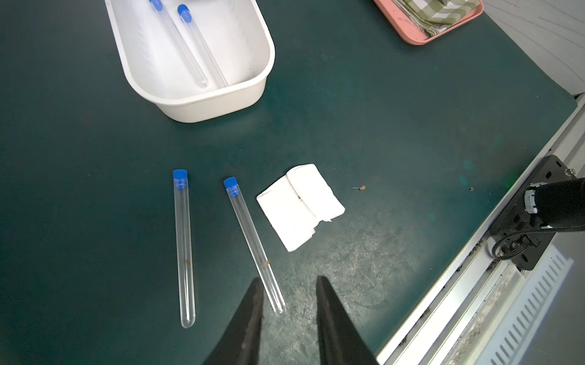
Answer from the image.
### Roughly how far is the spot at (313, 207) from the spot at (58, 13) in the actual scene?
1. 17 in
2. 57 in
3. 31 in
1. 17 in

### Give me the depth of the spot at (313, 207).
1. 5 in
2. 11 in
2. 11 in

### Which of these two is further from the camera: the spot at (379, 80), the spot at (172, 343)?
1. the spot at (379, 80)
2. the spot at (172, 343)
1. the spot at (379, 80)

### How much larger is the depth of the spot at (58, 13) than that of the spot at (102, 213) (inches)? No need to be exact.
2 in

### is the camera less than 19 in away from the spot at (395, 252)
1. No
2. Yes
2. Yes

